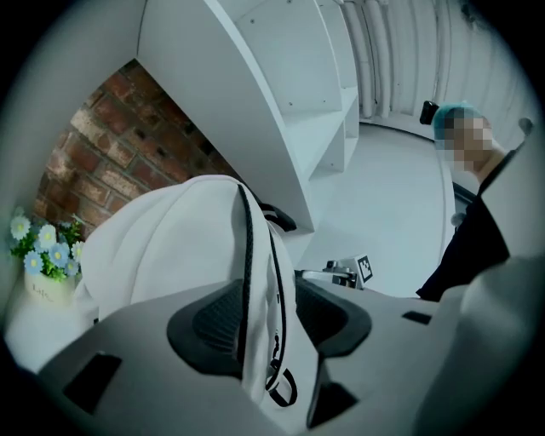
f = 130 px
depth of the spot at pixel (255, 98): 124 millimetres
depth of the spot at pixel (279, 163): 230 millimetres
depth of the spot at pixel (324, 202): 513 millimetres
depth of the spot at pixel (364, 182): 815 millimetres
